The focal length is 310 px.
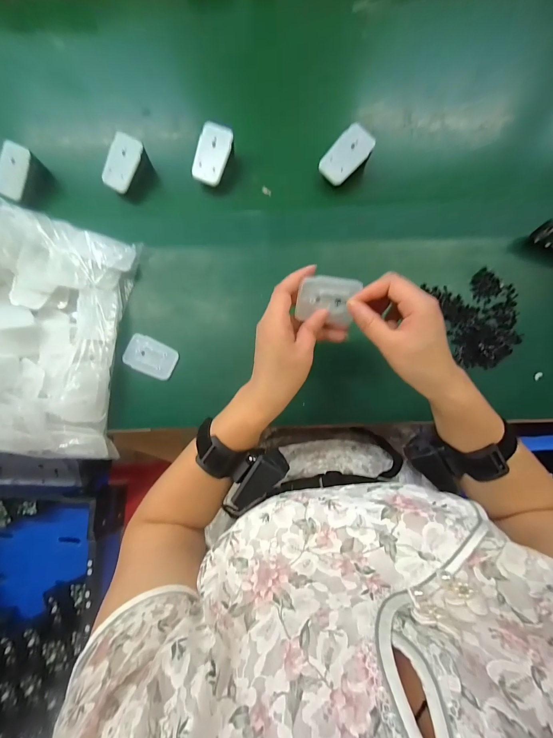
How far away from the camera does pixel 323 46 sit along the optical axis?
574 mm

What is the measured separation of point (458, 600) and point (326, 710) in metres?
0.098

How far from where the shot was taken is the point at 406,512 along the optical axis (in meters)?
0.228

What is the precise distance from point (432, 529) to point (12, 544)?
68.6cm

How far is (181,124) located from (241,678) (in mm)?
608

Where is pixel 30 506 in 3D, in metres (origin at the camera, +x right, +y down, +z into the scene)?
(-0.417, 0.232, 0.526)

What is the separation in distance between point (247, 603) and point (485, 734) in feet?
0.409

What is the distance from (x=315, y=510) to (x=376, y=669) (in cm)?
10.2

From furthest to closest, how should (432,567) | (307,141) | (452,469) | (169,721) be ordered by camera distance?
1. (307,141)
2. (452,469)
3. (432,567)
4. (169,721)

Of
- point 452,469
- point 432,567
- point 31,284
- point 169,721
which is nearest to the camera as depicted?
point 169,721

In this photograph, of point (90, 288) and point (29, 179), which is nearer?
point (90, 288)

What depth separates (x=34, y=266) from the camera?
0.373 m

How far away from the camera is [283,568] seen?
0.210 metres

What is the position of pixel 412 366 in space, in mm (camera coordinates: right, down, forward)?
(123, -2, 280)

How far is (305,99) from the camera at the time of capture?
638 millimetres

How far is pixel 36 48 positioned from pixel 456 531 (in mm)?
880

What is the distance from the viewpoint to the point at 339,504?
246mm

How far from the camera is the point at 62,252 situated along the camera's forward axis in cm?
38.1

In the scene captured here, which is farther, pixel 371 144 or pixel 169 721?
pixel 371 144

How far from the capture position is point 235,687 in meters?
0.162

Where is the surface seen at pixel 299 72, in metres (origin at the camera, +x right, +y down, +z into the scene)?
(0.044, -0.578, 0.606)

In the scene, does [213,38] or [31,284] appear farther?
[213,38]

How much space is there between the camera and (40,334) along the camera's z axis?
38.3 cm
